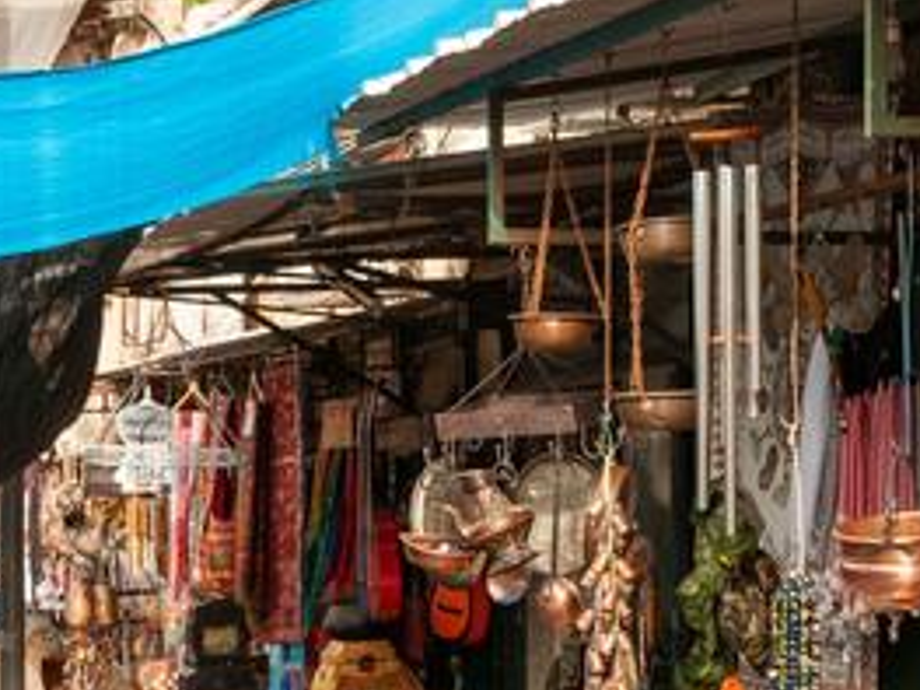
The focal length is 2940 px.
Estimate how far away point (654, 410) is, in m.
9.000
